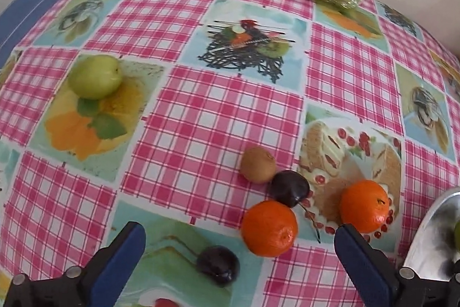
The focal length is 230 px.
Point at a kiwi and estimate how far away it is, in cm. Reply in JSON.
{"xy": [258, 165], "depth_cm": 14.8}
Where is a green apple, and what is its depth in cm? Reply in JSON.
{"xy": [95, 77], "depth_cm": 14.8}
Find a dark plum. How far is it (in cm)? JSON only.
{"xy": [218, 265], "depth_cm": 12.3}
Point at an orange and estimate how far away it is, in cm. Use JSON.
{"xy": [269, 228], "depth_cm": 12.7}
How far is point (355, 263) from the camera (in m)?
0.081
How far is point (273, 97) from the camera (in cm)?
18.9
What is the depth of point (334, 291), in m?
0.142
